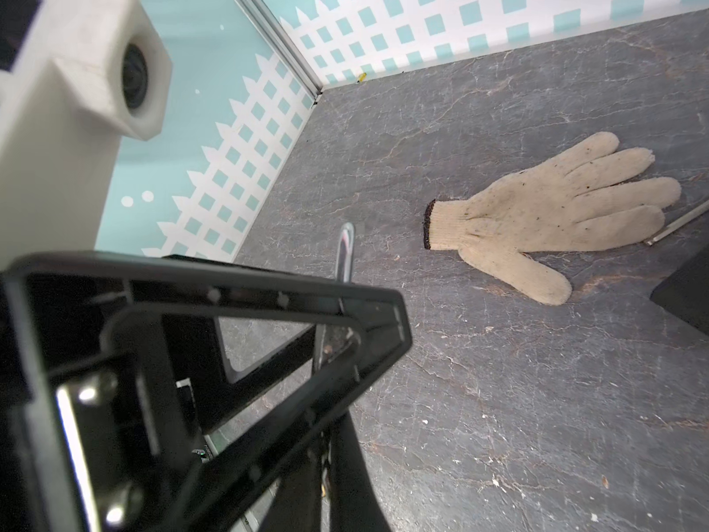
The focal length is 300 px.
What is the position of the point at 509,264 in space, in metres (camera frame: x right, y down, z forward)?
(0.163, -0.002, 0.336)

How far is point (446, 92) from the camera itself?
1.595 ft

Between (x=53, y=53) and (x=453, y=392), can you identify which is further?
(x=453, y=392)

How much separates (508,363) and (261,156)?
26.12 inches

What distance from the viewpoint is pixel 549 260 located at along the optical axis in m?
0.32

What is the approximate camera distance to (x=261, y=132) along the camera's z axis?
707 millimetres

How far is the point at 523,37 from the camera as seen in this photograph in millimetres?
469

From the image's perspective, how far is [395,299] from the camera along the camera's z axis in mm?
86

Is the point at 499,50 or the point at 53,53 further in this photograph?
the point at 499,50

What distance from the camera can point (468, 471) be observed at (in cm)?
29.4

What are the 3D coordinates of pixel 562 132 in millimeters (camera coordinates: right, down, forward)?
(238, -145, 364)

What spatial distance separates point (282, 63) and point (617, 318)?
2.540ft

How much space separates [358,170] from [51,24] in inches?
19.29

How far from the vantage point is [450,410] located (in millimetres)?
319

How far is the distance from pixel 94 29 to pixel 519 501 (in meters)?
0.37

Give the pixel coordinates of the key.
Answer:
(324, 489)

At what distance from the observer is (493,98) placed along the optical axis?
43.3cm

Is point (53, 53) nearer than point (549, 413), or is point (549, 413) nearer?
point (53, 53)

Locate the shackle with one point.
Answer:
(345,248)
